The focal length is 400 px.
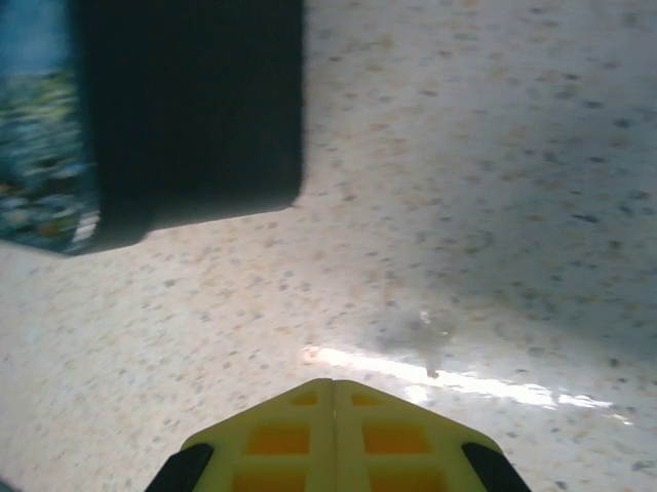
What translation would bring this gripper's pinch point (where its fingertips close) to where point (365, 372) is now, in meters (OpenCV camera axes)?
(0.011, 0.007, 0.044)

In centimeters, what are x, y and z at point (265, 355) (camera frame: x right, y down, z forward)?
(-2.6, 4.2, 15.9)

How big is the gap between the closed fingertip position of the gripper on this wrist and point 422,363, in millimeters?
44

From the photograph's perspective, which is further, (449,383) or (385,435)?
(449,383)

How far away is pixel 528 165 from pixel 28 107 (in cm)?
11.1

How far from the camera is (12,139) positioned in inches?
3.14

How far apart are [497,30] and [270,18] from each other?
0.196 feet

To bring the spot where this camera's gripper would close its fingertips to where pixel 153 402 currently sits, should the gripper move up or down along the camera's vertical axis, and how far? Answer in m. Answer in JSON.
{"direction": "down", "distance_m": 0.043}

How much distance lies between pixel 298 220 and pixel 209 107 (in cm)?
5.4

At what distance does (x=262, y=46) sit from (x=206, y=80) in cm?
2.5

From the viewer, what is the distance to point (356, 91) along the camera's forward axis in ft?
0.396

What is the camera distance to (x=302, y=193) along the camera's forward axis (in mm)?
137

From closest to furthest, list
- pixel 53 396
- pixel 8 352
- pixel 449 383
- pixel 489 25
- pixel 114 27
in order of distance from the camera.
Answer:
pixel 114 27
pixel 489 25
pixel 449 383
pixel 53 396
pixel 8 352

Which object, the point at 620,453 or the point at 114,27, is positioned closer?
the point at 114,27

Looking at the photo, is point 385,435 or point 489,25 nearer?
point 385,435

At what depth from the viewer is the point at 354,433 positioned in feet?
0.218

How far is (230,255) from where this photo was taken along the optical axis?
15.8cm

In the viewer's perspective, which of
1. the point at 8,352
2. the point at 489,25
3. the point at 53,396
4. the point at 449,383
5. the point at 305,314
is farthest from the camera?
the point at 8,352

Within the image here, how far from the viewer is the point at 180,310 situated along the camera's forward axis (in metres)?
0.179

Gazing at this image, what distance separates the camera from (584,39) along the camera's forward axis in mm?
92

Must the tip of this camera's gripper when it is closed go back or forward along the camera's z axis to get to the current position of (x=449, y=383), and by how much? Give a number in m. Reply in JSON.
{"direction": "forward", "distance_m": 0.030}

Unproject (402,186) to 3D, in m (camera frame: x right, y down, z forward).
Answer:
(0.022, -0.019, 0.119)

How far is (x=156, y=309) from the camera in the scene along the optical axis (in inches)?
7.38

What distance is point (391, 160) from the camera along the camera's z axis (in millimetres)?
119

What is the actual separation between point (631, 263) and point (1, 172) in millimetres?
144

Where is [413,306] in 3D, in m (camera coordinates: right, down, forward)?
(0.026, 0.018, 0.125)

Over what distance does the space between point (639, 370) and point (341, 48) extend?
0.389 ft
